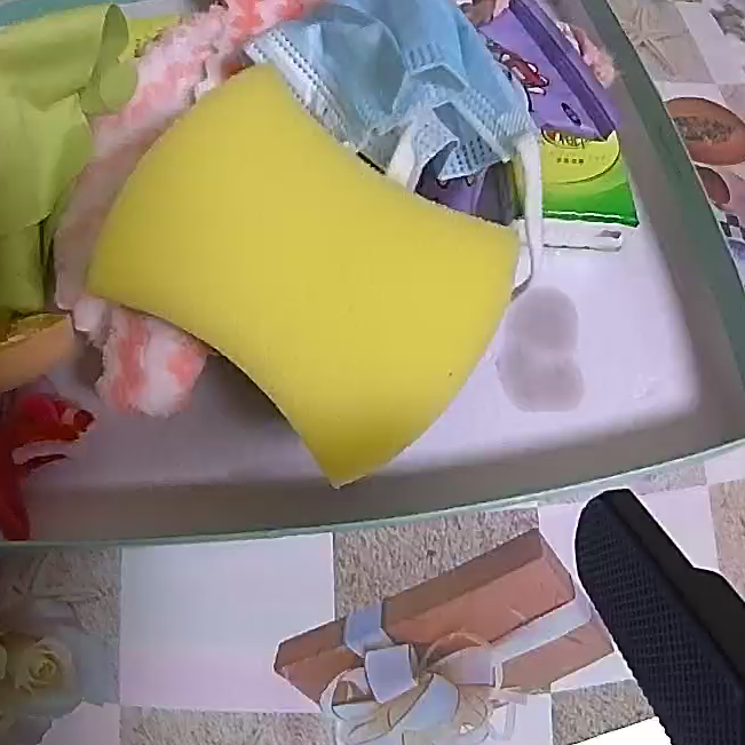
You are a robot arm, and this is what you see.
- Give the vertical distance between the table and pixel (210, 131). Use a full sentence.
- Relative to the table, the height of pixel (210, 131) is 8.2 centimeters.
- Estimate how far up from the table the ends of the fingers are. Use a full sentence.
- To bring its tips level with the table, the hand must descend 8.8 centimeters.
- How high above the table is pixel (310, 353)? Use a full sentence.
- Relative to the table, the height of pixel (310, 353) is 6.8 centimeters.
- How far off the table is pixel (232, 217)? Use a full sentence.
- Relative to the table, the height of pixel (232, 217) is 7.7 centimeters.
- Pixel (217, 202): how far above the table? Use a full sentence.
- Relative to the table, the height of pixel (217, 202) is 7.8 centimeters.
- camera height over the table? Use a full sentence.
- The lens's height over the table is 22.0 centimeters.
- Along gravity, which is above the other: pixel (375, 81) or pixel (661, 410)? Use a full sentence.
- The one that's higher is pixel (375, 81).
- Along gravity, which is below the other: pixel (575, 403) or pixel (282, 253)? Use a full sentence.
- The one that's lower is pixel (575, 403).
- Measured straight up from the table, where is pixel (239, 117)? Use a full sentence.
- Pixel (239, 117) is 8.3 centimeters above the table.
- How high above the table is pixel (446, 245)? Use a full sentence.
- Pixel (446, 245) is 7.7 centimeters above the table.
